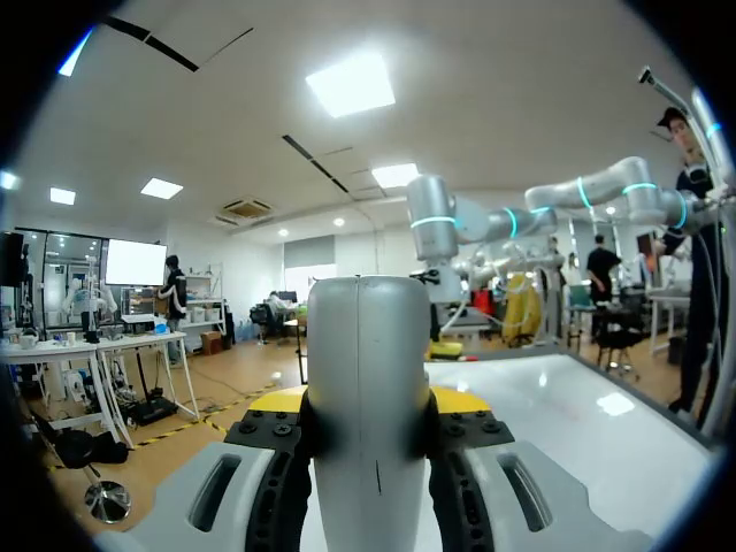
[request] is the camera less than 2.8 ft away from the point at x=209, y=389
Return a boolean.
[reply] false
[request] Please tell me the depth of the point at x=526, y=360 as seen from the camera.
[reply] Seen from the camera, the point at x=526, y=360 lies at a depth of 1.9 ft.
[request] the point at x=194, y=155 vs the point at x=221, y=322, which is further away
[reply] In this photo, of the point at x=194, y=155 and the point at x=221, y=322, the more distant one is the point at x=221, y=322.
[request] Determine the distance from the point at x=270, y=327 to the point at x=526, y=360.
[reply] The estimated distance from the point at x=526, y=360 to the point at x=270, y=327 is 16.5 ft.
[request] Distance of the point at x=270, y=327 from the lens?
[reply] As far as I can tell, the point at x=270, y=327 is 15.8 ft from the camera.
[request] Of the point at x=345, y=219 and the point at x=450, y=138, which is a longer way from the camera?
[reply] In terms of distance to the camera, between the point at x=345, y=219 and the point at x=450, y=138 the larger belongs to the point at x=345, y=219.
[request] how far the point at x=209, y=389 from the point at x=345, y=219
[reply] The real-world distance between the point at x=209, y=389 and the point at x=345, y=219 is approximately 12.6 ft.
[request] Please determine how far apart the point at x=450, y=138 and the point at x=194, y=155 are.
[reply] A straight line from the point at x=450, y=138 to the point at x=194, y=155 would be 9.6 ft long.
